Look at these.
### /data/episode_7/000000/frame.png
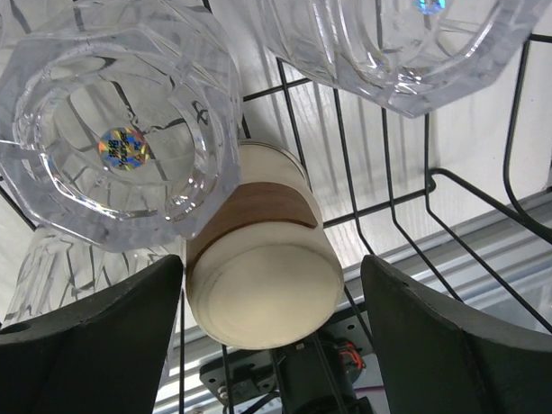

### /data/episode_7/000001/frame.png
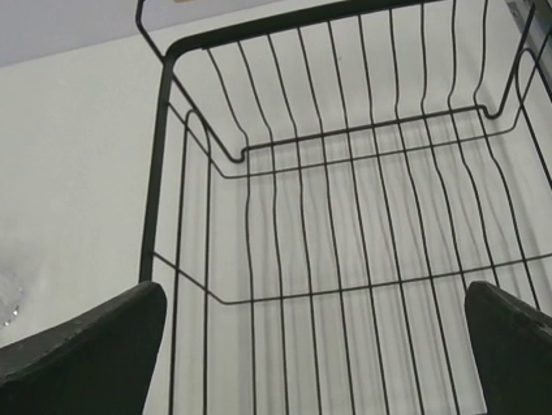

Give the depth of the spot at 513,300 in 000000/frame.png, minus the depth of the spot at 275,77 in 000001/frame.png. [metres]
-0.236 meters

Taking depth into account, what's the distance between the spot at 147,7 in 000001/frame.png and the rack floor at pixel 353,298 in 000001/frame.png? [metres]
0.464 meters

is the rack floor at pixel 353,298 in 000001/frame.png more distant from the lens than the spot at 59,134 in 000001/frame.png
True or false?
False

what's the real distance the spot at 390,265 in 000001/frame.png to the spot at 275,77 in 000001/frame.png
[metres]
0.269 meters

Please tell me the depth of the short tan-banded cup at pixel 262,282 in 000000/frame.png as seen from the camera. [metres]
0.134 meters

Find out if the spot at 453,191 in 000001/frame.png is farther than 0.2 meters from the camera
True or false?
True

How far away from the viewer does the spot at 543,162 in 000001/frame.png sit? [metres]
0.457 meters

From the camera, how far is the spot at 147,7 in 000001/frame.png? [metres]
0.673 meters

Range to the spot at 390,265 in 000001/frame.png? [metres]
0.456 meters

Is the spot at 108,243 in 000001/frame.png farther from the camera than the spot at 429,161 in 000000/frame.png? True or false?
True

